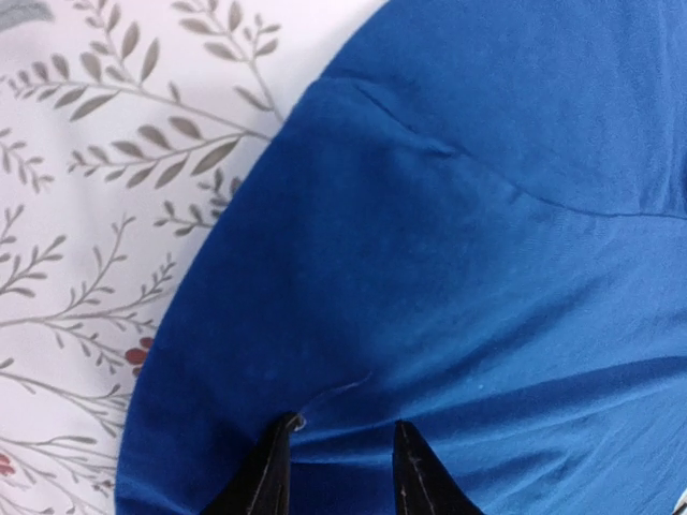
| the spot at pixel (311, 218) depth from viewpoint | 8 cm |
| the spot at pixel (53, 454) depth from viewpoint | 8 cm |
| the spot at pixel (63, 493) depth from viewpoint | 8 cm |
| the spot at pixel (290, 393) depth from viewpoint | 9 cm |
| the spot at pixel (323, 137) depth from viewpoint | 8 cm |
